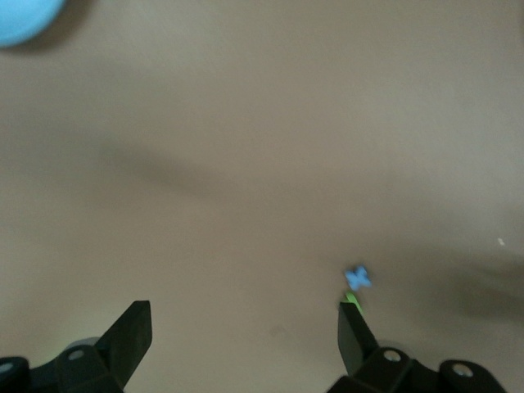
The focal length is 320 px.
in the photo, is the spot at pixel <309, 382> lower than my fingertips Yes.
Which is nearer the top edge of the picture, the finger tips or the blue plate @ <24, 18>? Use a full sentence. The blue plate @ <24, 18> is nearer the top of the picture than the finger tips.
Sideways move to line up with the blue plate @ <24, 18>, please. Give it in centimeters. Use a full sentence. I need to move sideways to line up with the blue plate @ <24, 18>, and the move is 22.6 centimeters left.
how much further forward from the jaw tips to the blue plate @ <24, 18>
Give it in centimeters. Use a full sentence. Along the tool axis, the blue plate @ <24, 18> sits beyond the tool tip by 16.7 centimeters.
